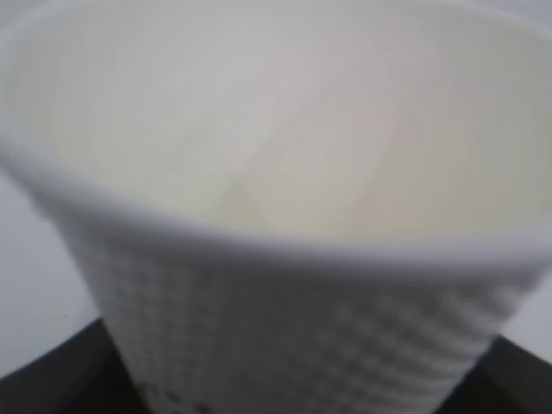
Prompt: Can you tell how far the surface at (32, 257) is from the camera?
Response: Roughly 224 millimeters.

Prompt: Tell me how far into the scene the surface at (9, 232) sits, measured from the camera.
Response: Roughly 232 millimeters.

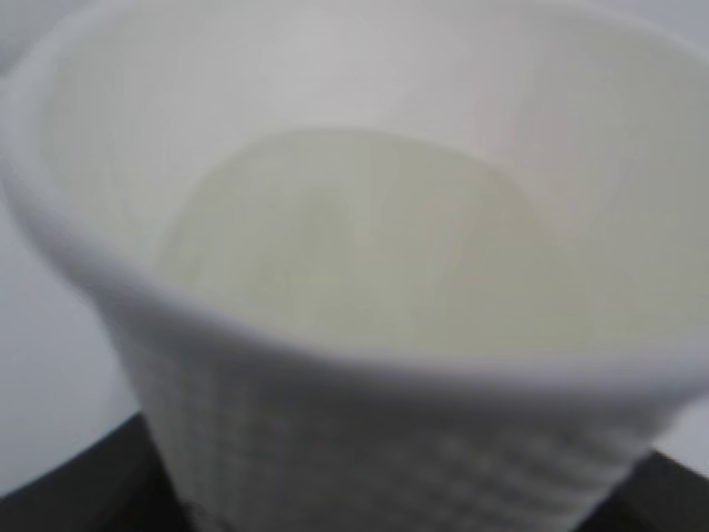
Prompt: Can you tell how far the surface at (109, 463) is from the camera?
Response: Roughly 73 millimeters.

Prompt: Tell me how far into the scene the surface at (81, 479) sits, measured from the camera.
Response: Roughly 69 millimeters.

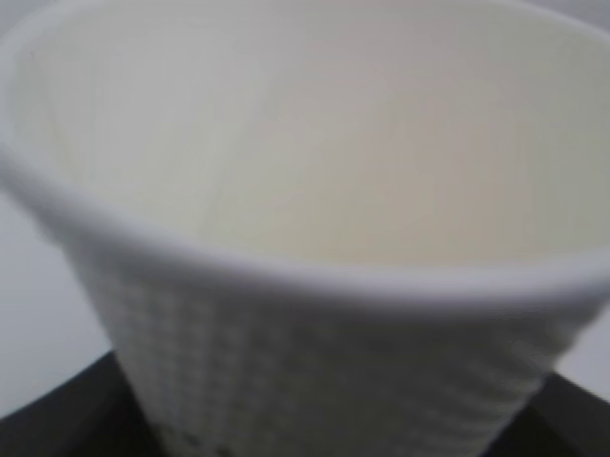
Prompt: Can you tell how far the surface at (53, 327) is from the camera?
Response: Roughly 190 millimeters.

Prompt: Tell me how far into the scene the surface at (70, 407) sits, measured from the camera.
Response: Roughly 69 millimeters.

